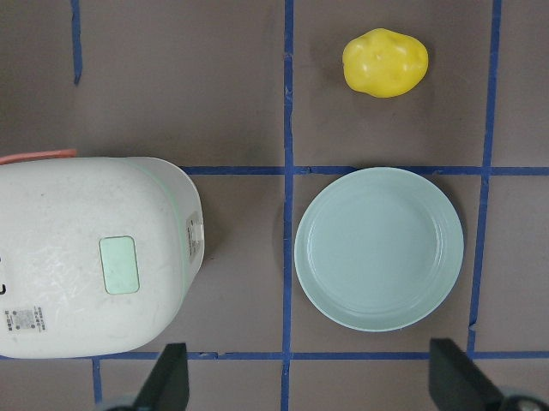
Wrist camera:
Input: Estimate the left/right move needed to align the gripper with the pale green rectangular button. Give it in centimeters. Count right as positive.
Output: -13.4
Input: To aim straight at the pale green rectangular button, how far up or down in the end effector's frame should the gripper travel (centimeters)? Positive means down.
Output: -0.4
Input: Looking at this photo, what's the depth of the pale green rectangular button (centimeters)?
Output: 30.4
